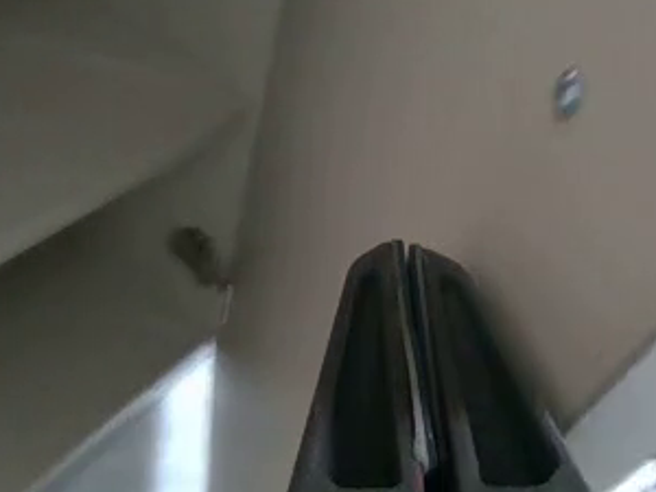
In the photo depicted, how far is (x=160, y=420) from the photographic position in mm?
754

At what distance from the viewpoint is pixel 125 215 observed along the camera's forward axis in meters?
0.645

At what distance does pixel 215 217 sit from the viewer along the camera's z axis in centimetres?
57.1

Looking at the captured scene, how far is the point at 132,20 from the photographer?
512mm

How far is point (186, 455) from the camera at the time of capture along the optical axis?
2.440ft
